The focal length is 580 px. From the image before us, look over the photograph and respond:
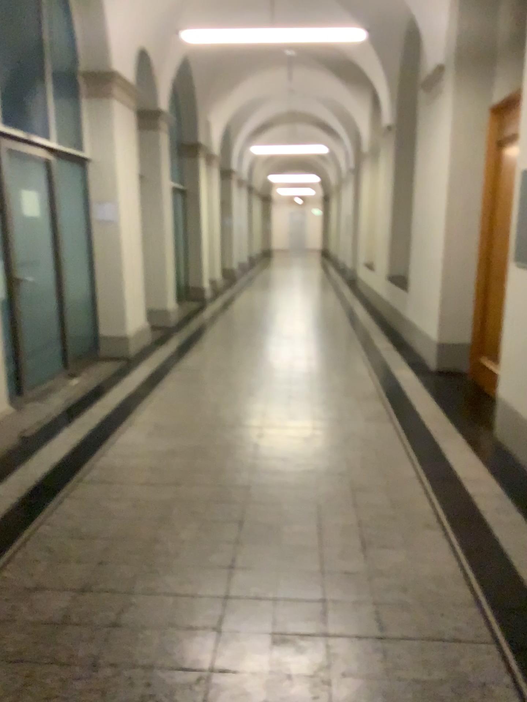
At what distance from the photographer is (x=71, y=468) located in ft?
11.7

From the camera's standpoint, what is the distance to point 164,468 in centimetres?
356

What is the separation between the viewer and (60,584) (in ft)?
7.99

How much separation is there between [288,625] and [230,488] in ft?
3.88

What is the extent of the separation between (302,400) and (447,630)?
2.75 m

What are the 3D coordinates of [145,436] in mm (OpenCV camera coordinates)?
(-822, 652, 4074)

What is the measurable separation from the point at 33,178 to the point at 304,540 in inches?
153

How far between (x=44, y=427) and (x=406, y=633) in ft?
10.0

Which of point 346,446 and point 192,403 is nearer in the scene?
point 346,446

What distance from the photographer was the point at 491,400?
4.61 metres

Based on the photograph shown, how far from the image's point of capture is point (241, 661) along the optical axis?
2.00 metres

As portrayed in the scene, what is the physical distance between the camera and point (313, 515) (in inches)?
118

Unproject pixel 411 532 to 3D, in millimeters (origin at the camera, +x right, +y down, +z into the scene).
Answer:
(732, 926, 2842)

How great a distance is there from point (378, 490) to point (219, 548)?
40.8 inches

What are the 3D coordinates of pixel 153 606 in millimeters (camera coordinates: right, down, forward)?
(-430, 1040, 2293)

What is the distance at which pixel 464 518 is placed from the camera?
2.99 metres

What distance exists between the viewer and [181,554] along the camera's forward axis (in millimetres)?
2650

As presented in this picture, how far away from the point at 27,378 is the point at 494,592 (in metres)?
3.84

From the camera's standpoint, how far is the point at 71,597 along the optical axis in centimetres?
234
